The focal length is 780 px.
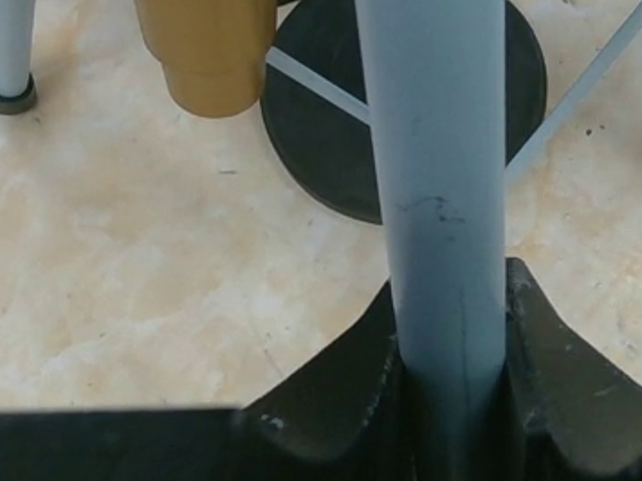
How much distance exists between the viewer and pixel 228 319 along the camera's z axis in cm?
30.1

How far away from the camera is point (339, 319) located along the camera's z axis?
29.3cm

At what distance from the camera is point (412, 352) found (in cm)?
9.4

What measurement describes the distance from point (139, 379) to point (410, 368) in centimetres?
22.3

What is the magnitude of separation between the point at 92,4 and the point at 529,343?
30.4 centimetres

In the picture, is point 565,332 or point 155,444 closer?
point 155,444

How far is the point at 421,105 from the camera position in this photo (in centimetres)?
7.4

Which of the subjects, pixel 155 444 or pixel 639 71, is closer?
pixel 155 444

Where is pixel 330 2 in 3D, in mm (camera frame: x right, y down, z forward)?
(4, -97, 315)

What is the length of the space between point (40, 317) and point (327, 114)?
131 millimetres

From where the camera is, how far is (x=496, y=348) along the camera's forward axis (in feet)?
0.305

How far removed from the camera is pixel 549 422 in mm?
73

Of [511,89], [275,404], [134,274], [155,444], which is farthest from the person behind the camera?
[134,274]

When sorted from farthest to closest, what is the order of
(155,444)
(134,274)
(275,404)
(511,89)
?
(134,274) > (511,89) > (275,404) > (155,444)

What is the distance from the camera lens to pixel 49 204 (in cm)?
32.8

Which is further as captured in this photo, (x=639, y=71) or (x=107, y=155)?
(x=107, y=155)

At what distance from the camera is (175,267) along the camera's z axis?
31.1 cm

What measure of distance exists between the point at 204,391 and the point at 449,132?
0.236 meters

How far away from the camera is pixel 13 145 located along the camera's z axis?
33.8 centimetres

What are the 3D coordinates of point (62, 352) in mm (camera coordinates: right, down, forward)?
(-92, 40, 310)

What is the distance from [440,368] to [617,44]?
24.7cm

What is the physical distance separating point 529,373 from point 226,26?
0.402ft

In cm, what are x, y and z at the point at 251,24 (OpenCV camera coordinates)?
(-1.6, -5.1, 18.5)
